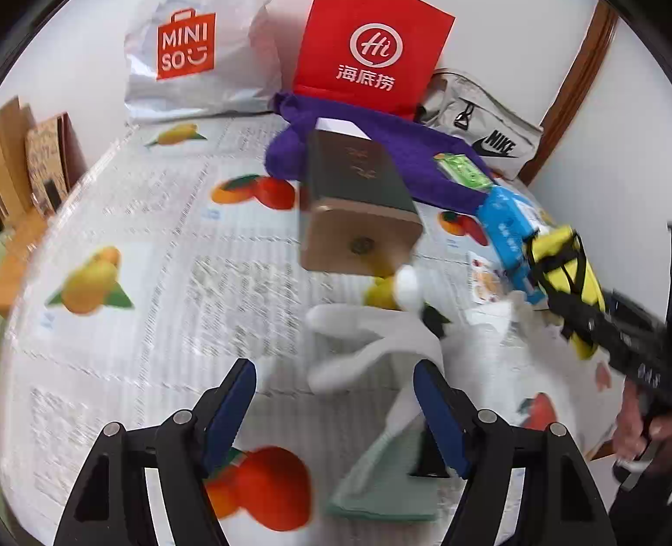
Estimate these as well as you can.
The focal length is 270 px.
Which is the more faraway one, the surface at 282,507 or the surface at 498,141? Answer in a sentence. Comparing how far the surface at 282,507 and the surface at 498,141 are from the camera, the farther is the surface at 498,141.
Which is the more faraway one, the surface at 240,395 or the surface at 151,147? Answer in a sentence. Comparing how far the surface at 240,395 and the surface at 151,147 are from the camera, the farther is the surface at 151,147.
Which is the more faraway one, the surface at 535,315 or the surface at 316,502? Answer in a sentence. Comparing how far the surface at 535,315 and the surface at 316,502 are from the camera, the farther is the surface at 535,315.
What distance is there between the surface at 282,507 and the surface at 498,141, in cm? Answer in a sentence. Between the surface at 282,507 and the surface at 498,141, the distance is 65.3 cm.
